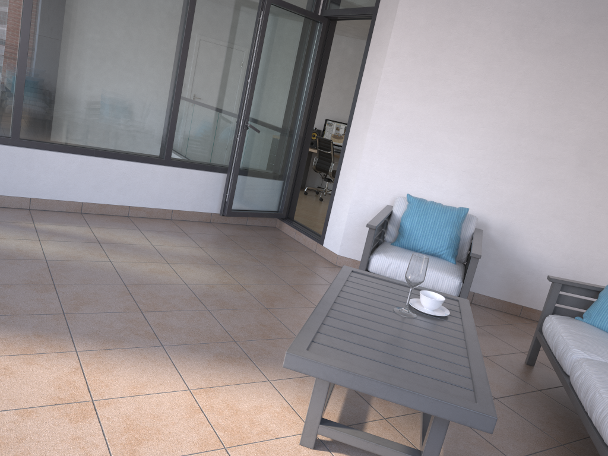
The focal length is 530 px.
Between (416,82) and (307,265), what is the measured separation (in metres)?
1.76

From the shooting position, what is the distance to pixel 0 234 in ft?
11.9

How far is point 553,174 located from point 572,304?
1.27 m

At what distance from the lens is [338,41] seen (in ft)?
29.7

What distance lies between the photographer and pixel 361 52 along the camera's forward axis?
900 centimetres

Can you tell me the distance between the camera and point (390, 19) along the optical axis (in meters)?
4.29

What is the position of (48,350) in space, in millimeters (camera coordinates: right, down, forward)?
(-1143, 548, 2354)

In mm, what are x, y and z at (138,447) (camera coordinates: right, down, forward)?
(-588, 782, 1871)

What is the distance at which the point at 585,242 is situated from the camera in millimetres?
4190

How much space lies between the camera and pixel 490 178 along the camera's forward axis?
428 centimetres

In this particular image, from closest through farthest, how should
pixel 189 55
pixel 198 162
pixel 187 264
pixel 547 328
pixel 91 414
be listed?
pixel 91 414, pixel 547 328, pixel 187 264, pixel 189 55, pixel 198 162

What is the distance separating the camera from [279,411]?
2.29m

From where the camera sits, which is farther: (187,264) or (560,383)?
(187,264)

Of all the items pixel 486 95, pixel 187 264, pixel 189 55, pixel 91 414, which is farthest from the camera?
pixel 189 55

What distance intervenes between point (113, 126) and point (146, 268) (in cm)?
158

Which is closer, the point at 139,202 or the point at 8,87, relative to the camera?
the point at 8,87

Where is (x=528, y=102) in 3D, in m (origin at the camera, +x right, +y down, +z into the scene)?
(1.75, -0.98, 4.12)

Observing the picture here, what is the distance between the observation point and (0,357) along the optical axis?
2.22 meters

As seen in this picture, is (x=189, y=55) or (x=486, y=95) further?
(x=189, y=55)

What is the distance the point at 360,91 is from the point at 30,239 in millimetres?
2849

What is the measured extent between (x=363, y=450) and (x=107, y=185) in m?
3.39

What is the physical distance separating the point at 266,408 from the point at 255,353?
1.61 ft

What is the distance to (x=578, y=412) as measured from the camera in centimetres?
242
